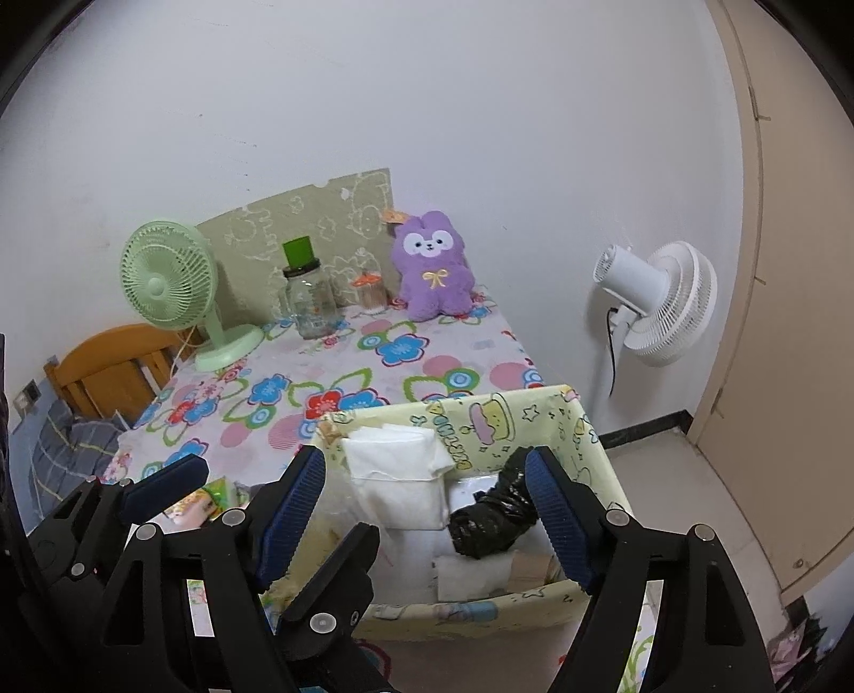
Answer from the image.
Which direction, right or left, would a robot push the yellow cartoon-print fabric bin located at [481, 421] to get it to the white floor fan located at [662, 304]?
right
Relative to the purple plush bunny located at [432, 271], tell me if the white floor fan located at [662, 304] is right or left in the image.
right
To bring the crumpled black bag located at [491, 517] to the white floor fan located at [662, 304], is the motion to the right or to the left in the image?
right
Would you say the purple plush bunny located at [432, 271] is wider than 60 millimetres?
yes
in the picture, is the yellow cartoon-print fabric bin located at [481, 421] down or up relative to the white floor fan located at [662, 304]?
down
